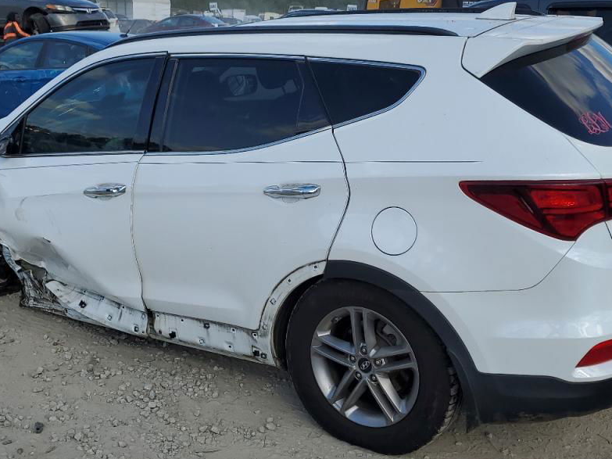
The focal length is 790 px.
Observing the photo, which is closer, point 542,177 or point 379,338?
point 542,177

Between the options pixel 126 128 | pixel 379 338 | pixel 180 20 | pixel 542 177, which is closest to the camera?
pixel 542 177

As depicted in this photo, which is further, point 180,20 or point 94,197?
point 180,20

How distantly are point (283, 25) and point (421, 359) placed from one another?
1.70 meters

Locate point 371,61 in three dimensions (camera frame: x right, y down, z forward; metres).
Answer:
(0.27, -0.69, 3.22)

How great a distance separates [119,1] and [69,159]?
1737 inches

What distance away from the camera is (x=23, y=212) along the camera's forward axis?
4381 mm

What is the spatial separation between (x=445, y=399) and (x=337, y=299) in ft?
1.90

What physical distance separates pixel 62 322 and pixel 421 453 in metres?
2.49

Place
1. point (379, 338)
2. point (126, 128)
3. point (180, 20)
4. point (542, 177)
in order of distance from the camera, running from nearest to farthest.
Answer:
point (542, 177), point (379, 338), point (126, 128), point (180, 20)

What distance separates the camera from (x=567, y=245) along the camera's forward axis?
2.76m

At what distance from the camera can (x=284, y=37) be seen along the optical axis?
355 centimetres

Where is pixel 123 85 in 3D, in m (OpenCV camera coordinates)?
(-0.93, -0.74, 4.03)

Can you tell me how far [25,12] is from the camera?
17.8 metres

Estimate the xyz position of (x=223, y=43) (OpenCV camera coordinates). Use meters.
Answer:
(-0.39, -0.88, 3.72)

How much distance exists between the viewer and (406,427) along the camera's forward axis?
10.6 ft

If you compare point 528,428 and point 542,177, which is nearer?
point 542,177

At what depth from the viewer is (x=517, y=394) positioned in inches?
115

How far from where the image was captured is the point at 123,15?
43.3 metres

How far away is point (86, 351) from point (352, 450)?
1798mm

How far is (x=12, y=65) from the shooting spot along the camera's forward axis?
11331 millimetres

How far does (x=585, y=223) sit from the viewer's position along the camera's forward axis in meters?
2.76

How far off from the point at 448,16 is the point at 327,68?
72 centimetres
